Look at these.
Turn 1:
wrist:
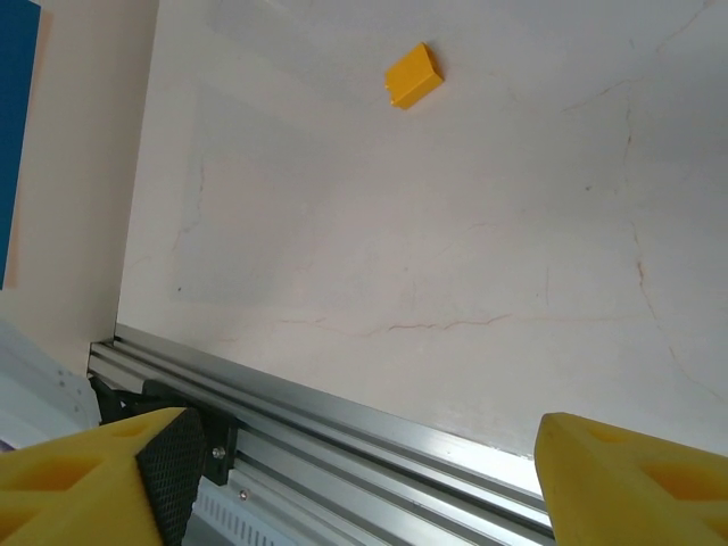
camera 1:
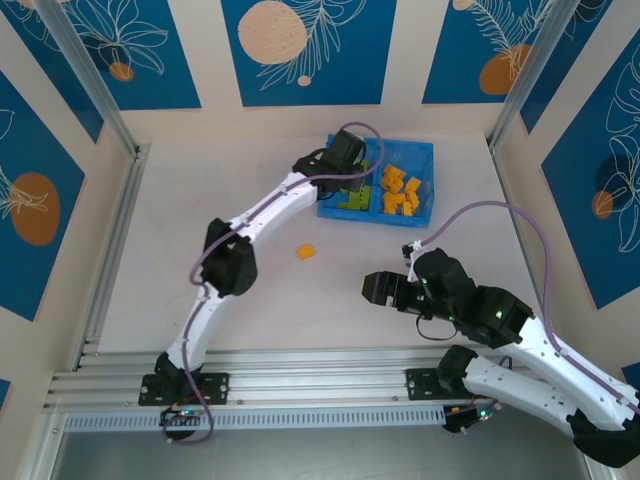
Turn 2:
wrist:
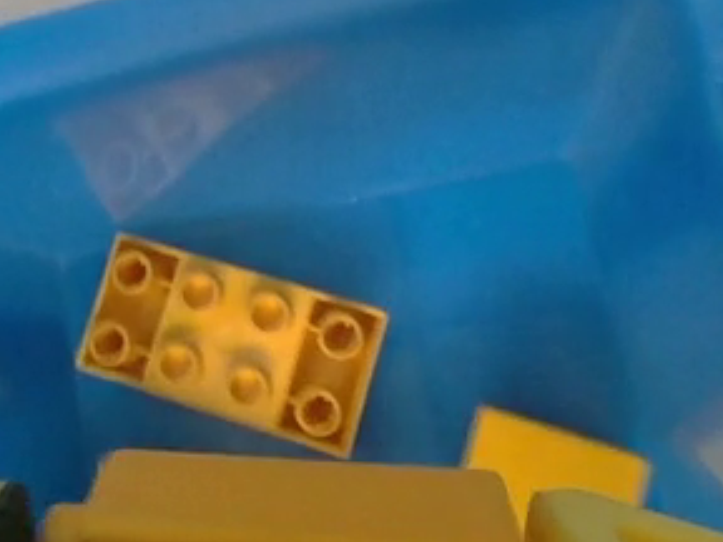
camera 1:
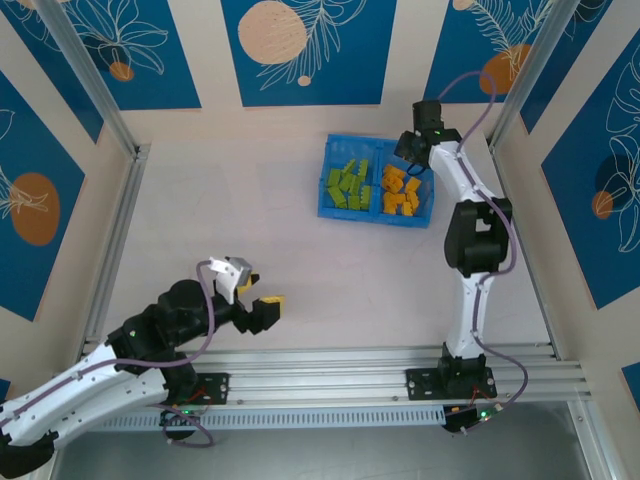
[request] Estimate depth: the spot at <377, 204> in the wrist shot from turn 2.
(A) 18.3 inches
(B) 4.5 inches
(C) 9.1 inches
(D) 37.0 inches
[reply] C
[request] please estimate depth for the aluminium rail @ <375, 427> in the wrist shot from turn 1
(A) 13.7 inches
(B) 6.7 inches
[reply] A
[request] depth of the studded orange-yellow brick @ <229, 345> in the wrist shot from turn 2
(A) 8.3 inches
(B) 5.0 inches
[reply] A
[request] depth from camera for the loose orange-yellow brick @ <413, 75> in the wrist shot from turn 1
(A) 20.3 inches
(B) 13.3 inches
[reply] B
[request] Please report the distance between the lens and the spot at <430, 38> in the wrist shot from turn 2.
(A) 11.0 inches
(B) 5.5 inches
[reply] B
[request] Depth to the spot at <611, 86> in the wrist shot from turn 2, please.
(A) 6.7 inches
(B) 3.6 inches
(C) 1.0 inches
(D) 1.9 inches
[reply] A
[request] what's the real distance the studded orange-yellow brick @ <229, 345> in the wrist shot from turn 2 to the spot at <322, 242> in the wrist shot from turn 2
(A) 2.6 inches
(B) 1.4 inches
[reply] B
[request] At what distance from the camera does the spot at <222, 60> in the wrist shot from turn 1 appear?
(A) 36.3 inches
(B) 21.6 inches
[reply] B
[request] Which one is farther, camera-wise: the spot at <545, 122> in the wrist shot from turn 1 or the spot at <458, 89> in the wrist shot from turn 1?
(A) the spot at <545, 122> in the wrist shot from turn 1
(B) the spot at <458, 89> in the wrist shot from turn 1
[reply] B
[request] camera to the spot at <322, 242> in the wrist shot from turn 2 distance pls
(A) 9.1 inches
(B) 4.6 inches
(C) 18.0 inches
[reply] A
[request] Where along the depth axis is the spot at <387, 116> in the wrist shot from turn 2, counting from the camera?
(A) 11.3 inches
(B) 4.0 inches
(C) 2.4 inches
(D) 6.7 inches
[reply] D
